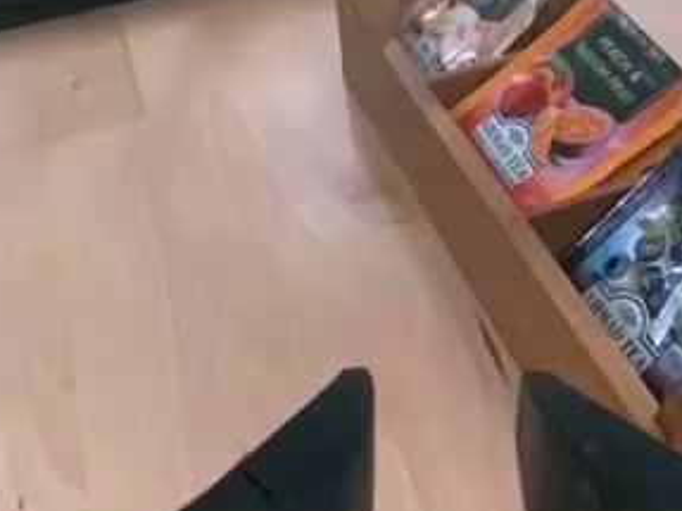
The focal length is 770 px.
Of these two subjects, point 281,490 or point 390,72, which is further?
point 390,72

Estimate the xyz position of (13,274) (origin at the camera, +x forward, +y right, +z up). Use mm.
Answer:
(305, -127, -8)

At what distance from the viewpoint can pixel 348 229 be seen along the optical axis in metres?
0.305

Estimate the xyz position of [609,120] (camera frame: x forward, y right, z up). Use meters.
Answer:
(0.250, 0.088, 0.044)

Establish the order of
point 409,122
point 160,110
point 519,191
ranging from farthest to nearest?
point 160,110
point 409,122
point 519,191

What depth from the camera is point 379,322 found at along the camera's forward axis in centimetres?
27.1

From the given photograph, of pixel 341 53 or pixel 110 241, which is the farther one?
pixel 341 53

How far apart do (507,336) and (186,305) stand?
0.382 feet

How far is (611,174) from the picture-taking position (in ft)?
0.796

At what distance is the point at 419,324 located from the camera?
26.9 centimetres

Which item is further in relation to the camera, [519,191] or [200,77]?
[200,77]

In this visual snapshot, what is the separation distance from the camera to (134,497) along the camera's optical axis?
0.235 metres

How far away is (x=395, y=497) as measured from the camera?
0.226 meters

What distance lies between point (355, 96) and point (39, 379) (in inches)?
7.31

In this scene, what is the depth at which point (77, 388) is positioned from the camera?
0.265 meters

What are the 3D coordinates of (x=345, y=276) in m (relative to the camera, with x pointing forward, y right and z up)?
(0.287, 0.002, -0.008)

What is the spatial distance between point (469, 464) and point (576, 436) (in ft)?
0.515

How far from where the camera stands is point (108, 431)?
25.2 centimetres

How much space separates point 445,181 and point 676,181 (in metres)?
0.081

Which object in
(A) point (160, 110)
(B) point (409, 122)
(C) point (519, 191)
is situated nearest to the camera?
(C) point (519, 191)

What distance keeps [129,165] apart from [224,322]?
0.104 meters

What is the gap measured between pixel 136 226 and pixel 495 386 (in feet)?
0.522

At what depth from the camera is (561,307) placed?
209 millimetres
